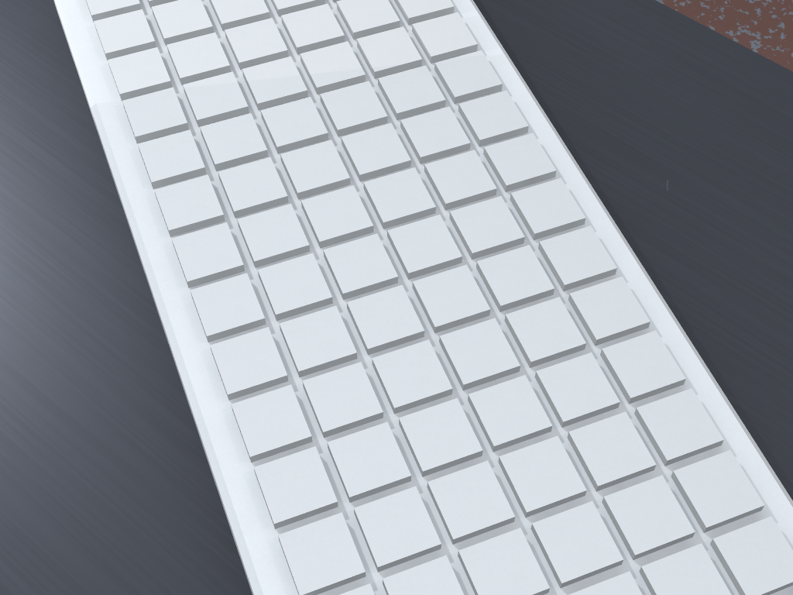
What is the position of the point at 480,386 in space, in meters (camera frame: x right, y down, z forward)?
(0.022, 0.023, 0.306)

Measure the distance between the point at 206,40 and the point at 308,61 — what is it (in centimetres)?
3.4

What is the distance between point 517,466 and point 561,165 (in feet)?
0.34

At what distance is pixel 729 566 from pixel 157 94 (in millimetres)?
214

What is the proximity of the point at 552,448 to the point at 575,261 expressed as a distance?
59mm

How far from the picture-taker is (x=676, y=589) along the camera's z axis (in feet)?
0.89

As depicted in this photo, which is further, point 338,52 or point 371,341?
point 338,52

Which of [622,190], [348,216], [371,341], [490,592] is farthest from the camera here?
[622,190]

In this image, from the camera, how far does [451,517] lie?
0.923 feet

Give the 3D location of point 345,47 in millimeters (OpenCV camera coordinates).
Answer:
(-16, -79, 374)

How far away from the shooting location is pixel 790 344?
331 millimetres

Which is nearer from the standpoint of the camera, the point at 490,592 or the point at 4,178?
the point at 490,592

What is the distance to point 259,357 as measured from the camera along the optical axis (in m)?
0.31

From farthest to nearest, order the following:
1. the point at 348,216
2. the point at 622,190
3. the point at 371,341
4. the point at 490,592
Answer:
the point at 622,190
the point at 348,216
the point at 371,341
the point at 490,592

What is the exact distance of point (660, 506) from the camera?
28.3 cm

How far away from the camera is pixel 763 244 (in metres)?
0.35

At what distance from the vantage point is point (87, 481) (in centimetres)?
30.5

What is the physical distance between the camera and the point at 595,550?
0.28 meters

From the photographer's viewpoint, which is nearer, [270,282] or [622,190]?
[270,282]

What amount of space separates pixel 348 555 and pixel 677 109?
0.19 m

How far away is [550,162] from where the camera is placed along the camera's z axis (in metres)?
0.35

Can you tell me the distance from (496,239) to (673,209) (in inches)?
2.51

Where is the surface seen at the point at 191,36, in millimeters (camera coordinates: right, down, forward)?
(-66, -84, 379)
